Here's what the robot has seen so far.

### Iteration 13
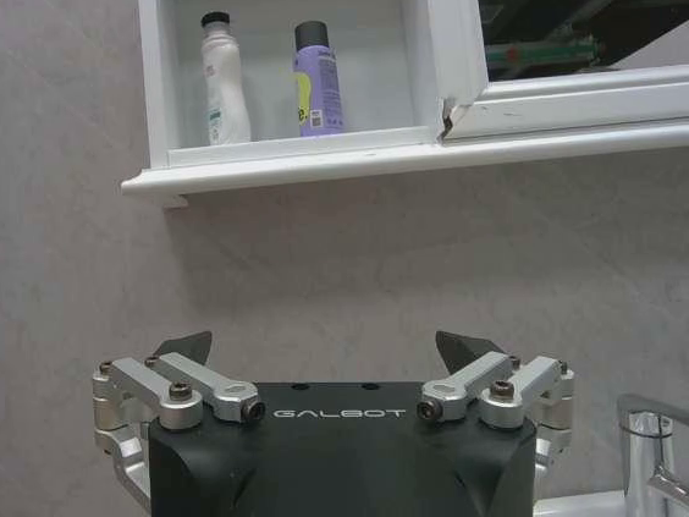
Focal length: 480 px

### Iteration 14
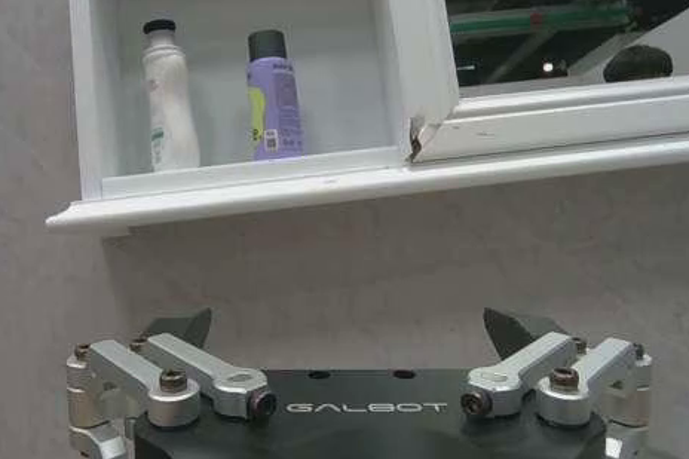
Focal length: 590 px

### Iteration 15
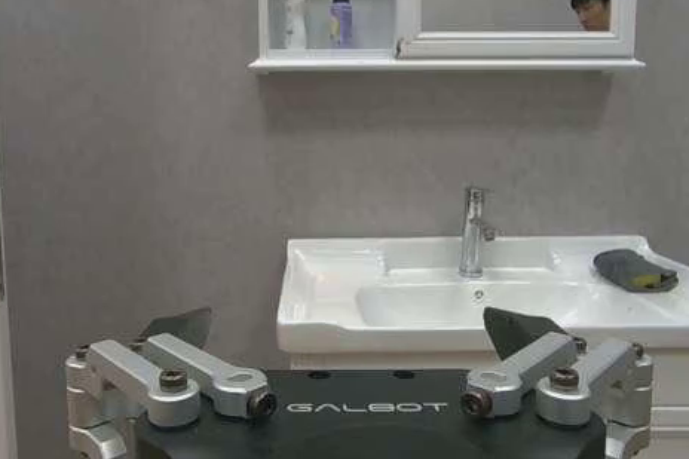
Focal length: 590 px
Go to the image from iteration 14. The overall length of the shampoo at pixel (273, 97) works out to 12 cm.
